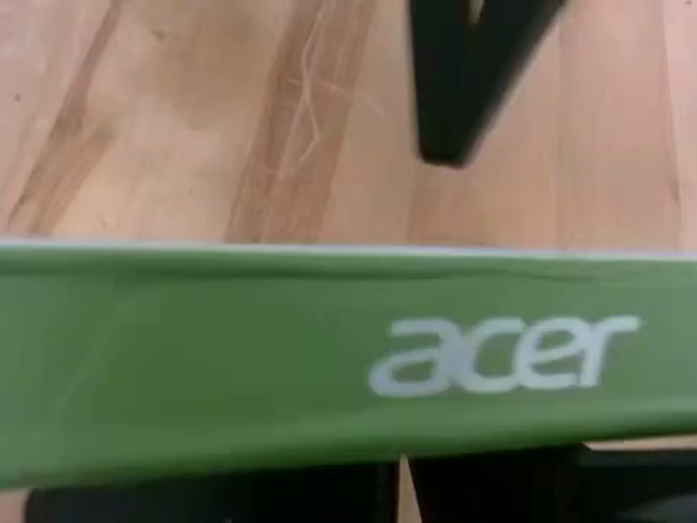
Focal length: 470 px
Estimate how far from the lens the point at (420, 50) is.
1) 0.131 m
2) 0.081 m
2
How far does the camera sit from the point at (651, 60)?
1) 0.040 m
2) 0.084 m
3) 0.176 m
3
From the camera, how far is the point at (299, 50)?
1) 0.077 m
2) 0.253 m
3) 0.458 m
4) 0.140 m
4
